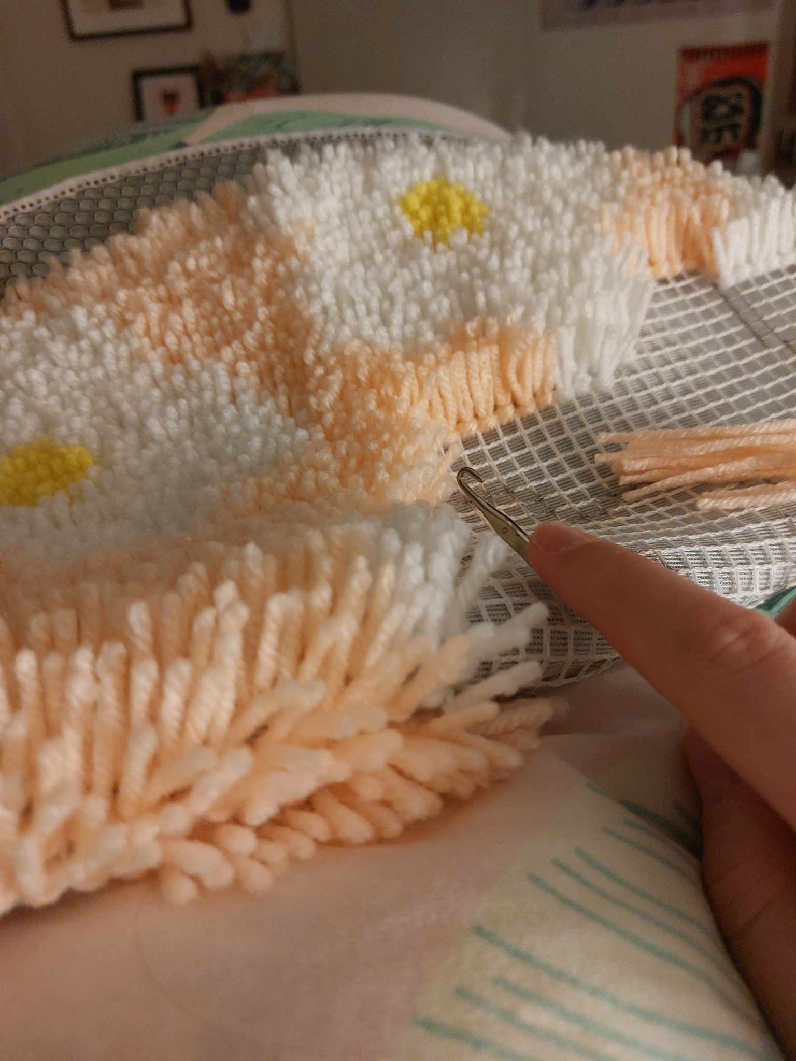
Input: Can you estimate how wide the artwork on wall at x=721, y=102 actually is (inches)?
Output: That'd be about 11.4 inches.
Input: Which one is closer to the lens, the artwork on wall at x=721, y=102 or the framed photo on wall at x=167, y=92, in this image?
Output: the artwork on wall
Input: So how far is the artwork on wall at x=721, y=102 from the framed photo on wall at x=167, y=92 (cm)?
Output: Just about 176.4 centimeters.
